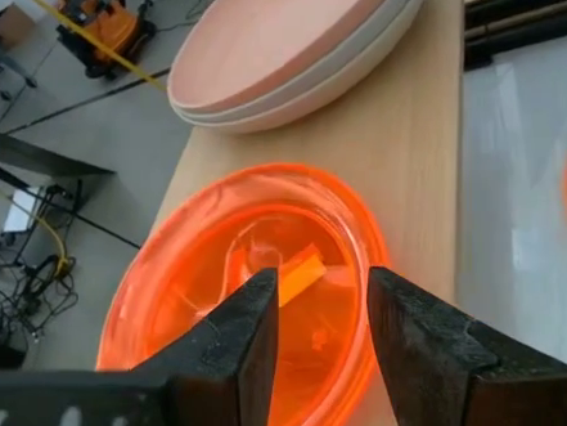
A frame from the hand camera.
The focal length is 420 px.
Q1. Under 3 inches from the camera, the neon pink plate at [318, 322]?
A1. no

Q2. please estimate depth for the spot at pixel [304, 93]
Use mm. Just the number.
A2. 219

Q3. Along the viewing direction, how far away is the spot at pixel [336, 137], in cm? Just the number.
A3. 22.4

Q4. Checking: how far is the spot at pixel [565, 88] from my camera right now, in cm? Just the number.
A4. 33.8

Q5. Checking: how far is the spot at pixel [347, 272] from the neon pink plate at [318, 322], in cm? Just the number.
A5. 2.3

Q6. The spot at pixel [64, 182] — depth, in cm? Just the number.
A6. 272.9

